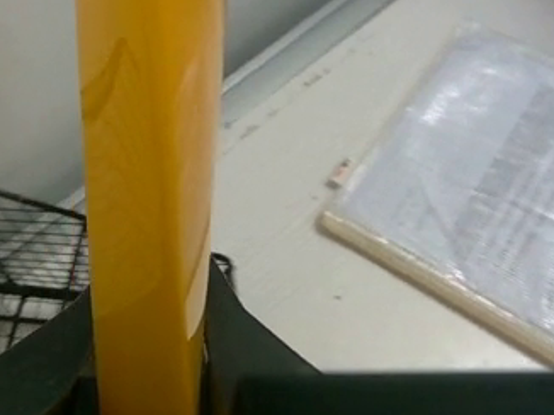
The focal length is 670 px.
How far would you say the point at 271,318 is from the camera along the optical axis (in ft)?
1.54

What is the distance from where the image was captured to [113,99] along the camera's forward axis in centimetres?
6.9

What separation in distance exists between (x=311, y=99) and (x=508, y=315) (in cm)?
22.5

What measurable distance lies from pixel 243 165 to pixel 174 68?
0.46 m

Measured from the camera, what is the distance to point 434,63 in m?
0.57

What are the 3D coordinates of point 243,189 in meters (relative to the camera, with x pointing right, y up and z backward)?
(-0.027, 0.014, -0.520)

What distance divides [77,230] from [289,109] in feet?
0.66

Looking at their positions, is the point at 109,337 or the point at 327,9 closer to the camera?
the point at 109,337

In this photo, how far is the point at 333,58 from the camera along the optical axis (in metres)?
0.58

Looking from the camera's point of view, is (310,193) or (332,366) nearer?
(332,366)

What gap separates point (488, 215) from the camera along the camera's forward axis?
0.50m

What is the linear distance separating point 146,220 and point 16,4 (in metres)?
0.39

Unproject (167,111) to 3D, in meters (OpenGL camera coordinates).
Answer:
(-0.012, 0.010, -0.070)

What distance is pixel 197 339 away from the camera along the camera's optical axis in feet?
0.28

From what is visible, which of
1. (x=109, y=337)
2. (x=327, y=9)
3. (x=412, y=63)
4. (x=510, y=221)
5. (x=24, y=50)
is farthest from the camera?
(x=327, y=9)

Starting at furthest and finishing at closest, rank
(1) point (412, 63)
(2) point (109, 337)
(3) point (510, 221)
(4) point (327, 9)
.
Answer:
(4) point (327, 9), (1) point (412, 63), (3) point (510, 221), (2) point (109, 337)

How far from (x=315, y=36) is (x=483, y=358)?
314mm

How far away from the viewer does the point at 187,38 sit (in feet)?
0.23

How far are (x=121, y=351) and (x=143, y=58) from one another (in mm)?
34

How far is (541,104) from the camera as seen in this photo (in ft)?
1.80

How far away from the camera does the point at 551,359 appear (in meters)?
0.45

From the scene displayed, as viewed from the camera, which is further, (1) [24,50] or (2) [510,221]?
(2) [510,221]

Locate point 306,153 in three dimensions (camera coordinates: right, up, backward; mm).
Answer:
(22, 43, -534)
